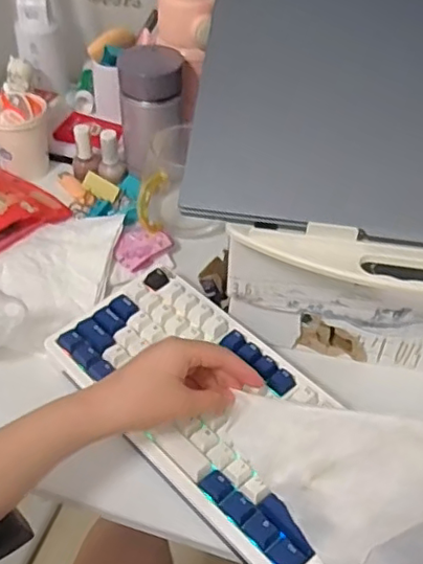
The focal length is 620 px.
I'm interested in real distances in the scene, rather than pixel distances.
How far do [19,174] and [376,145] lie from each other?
0.436m

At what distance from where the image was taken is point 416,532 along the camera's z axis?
400 millimetres

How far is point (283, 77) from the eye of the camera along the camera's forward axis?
18.63 inches

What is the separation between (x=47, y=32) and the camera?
81.5cm

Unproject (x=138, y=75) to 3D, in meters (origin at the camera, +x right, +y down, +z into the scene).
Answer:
(-0.077, -0.206, 0.676)

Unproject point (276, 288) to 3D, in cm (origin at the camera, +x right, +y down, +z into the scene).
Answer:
(5.4, 0.9, 52.7)

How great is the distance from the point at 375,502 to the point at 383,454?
0.034m

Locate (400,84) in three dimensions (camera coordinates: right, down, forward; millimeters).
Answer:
(135, -138, 480)

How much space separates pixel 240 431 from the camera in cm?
44.5

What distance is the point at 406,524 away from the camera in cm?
40.2

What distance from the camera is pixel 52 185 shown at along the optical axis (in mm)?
743

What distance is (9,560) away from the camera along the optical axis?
1.116m

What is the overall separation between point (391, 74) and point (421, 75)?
22 millimetres

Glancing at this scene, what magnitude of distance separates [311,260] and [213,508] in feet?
0.629

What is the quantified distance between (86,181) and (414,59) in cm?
38.7

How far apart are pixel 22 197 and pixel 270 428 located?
40.9cm

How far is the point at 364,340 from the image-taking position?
0.552 meters

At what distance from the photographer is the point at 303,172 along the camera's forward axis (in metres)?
0.487
